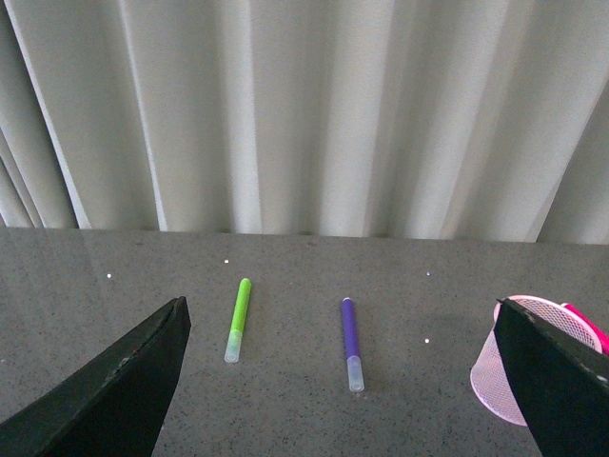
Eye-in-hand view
Input: Which has the larger distance to the camera, the spot at pixel x=271, y=442 or the spot at pixel x=287, y=214?
Output: The spot at pixel x=287, y=214.
Input: please estimate depth for the spot at pixel x=132, y=364
Round it.
Output: It's 3 inches away.
Input: In three-dimensional space, how far apart are the spot at pixel x=371, y=286 and the spot at pixel x=149, y=399? Round it.
Output: Looks like 20 inches.
Input: For this image, determine the depth of the spot at pixel x=226, y=298. Round it.
Output: Close to 21 inches.
Input: Please report the distance between the lens and the spot at pixel x=149, y=399. Round it.
Output: 3 inches or so.
Input: Estimate how far from the lens the spot at pixel x=391, y=359 is. Round it.
Output: It's 18 inches away.
Input: Using depth, how far is the spot at pixel x=391, y=359 from the spot at pixel x=287, y=214? Round it.
Output: roughly 12 inches
